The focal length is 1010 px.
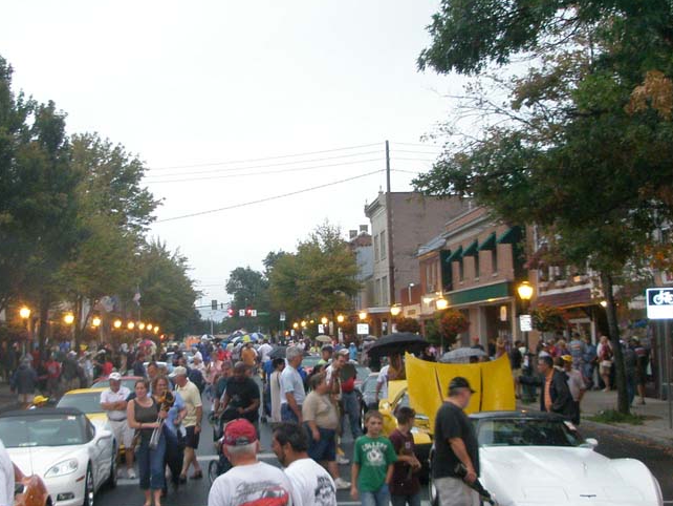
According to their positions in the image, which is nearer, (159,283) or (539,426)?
(539,426)

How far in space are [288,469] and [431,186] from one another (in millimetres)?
11492

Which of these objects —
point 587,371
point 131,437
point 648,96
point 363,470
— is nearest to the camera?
point 363,470

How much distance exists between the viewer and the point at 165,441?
12423 millimetres

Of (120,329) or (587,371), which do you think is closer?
(587,371)

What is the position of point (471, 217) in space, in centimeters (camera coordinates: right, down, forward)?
(650, -168, 4955)

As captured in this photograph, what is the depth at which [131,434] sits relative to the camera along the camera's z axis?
15.9m

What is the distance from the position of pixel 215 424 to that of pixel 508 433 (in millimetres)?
4865

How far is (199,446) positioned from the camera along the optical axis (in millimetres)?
20054

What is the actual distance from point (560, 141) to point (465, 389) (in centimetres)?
779

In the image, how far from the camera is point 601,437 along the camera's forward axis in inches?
817

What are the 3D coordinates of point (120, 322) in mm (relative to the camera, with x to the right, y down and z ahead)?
(-15039, 4840, 68992)

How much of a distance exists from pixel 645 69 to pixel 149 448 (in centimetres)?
824

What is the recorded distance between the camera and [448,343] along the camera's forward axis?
40.3m

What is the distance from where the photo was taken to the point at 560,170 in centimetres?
1519

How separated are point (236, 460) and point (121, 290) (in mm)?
48179

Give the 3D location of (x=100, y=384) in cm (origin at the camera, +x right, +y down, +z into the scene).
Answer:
(-469, 261, 1963)

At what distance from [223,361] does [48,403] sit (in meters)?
5.00

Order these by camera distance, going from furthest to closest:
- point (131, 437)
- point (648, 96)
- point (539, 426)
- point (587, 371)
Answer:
point (587, 371), point (131, 437), point (648, 96), point (539, 426)

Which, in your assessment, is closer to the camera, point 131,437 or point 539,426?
point 539,426

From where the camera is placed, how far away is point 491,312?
51177mm

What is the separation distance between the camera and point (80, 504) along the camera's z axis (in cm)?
1147

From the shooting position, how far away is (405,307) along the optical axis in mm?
65050
